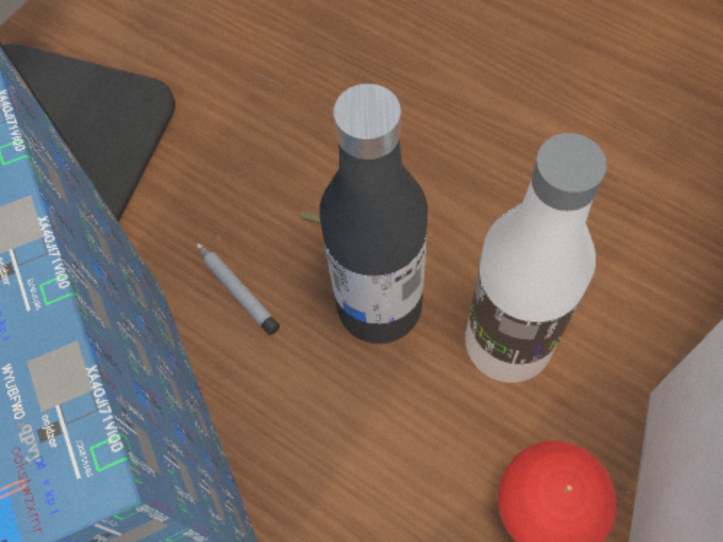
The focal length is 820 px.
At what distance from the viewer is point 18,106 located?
1.096 feet

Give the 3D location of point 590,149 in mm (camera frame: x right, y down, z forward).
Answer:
(100, -53, 355)

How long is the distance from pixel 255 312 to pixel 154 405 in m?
0.217

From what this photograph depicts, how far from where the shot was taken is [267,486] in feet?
1.741

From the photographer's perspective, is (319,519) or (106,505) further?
(319,519)

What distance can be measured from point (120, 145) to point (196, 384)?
0.204 meters

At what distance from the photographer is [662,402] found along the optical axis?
1.652ft

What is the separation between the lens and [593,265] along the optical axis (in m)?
0.428

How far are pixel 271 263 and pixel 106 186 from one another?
5.45 inches

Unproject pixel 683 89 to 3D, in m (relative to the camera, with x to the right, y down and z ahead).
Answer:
(0.256, -0.145, 0.642)

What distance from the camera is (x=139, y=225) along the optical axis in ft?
2.009

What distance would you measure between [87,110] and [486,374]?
1.202 feet

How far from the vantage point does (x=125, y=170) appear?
62.1 centimetres

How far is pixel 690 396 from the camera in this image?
17.53 inches

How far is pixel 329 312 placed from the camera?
0.577 meters

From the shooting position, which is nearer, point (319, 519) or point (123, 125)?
point (319, 519)

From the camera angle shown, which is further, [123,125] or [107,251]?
[123,125]
